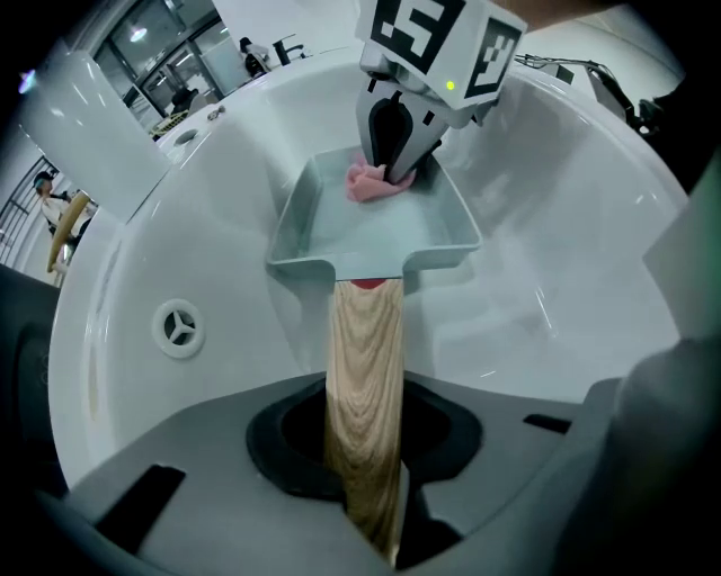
> Depth of the square pale-green pan near 371,239 from the viewer in metres?
0.157
> Could you estimate how far the spot at pixel 268,163 is from the camera in metres?
0.152
> Depth comparison between the spot at pixel 498,252 and the spot at pixel 305,158: which is farther?
spot at pixel 305,158
> How far does the camera sit from the spot at pixel 338,183 in metres?
0.214
> How far does the camera sit from the spot at pixel 380,239 in metres?
0.154
